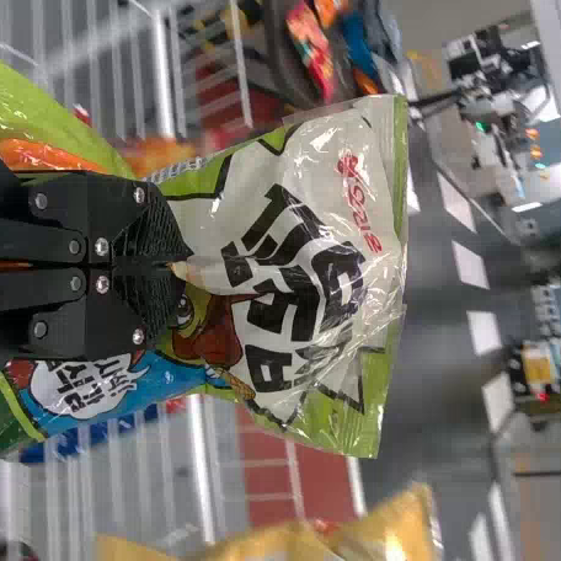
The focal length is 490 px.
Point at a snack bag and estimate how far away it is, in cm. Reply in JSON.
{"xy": [309, 38], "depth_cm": 119.5}
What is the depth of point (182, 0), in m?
0.487
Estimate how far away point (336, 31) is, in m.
1.488
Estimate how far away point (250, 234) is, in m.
0.154
